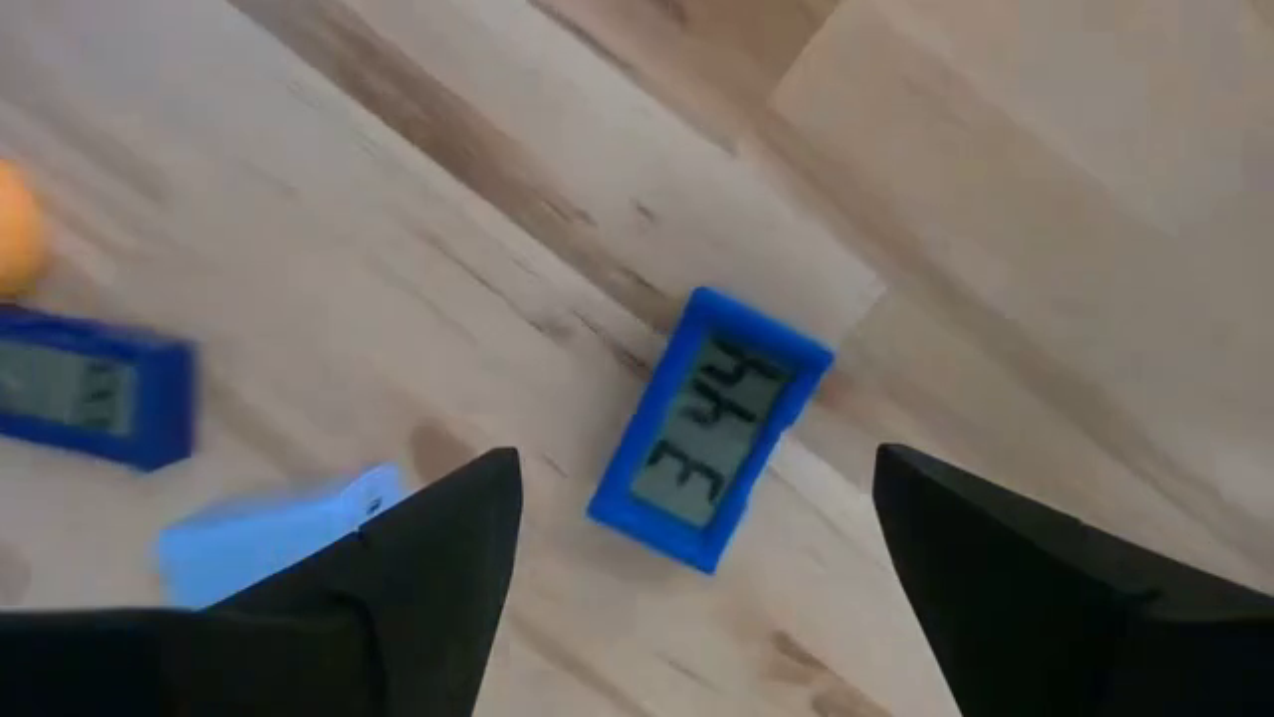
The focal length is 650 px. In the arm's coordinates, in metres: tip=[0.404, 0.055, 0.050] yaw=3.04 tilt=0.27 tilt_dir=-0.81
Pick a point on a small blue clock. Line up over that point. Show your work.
Small blue clock: at (711, 433)
Where the gripper would land: (732, 403)
Offset right in the image: about -0.004 m
Offset up in the image: about -0.007 m
Image right, in the arm's axes = (cos(yaw), sin(yaw)) = (cos(3.04), sin(3.04)) = (-0.995, 0.101)
Image up, in the arm's axes = (-sin(yaw), cos(yaw)) = (-0.101, -0.995)
Move = offset right * image right + offset up * image up = -0.004 * (-0.995, 0.101) + (-0.007) * (-0.101, -0.995) = (0.005, 0.007) m
New position = tip + move = (0.404, 0.055) + (0.005, 0.007) = (0.409, 0.062) m
Distance to move = sqrt(0.005^2 + 0.007^2) = 0.009 m
Lined up before moving (within 0.02 m)? 0.009 < 0.02, so yes
